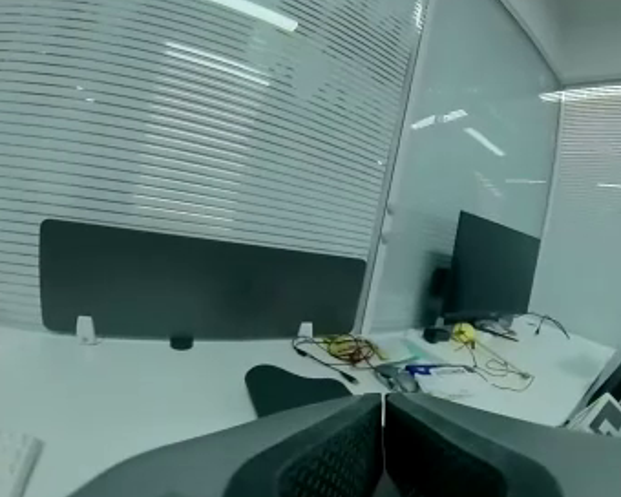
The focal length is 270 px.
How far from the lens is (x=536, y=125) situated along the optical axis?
3.695ft

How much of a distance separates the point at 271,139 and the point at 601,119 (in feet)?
6.15

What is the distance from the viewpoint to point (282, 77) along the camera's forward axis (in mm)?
652

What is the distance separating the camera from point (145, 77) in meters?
0.54

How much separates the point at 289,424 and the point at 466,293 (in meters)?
0.93

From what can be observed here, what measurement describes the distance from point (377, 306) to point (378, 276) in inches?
4.17

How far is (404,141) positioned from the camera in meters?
0.81

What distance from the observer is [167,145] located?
1.934 feet

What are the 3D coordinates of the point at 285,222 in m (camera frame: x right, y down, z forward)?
(-0.065, -0.069, 0.726)

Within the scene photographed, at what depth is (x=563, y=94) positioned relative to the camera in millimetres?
1205

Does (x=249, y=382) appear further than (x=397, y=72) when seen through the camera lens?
No

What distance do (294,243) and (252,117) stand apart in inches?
13.08

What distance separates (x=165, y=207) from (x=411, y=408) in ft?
2.15

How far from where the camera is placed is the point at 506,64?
0.97 m

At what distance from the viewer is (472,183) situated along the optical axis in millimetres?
980

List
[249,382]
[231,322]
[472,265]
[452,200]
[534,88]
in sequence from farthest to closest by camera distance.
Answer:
[534,88] > [452,200] > [472,265] > [231,322] > [249,382]

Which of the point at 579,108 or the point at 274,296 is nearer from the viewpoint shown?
the point at 274,296

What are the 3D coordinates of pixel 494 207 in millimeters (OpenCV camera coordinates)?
(820, -199, 1066)

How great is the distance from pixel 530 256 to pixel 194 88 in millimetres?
1333

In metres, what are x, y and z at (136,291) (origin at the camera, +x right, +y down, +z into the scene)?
(-0.380, 0.088, 0.573)

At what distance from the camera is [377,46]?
2.378 ft

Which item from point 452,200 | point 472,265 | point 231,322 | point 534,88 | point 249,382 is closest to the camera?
point 249,382
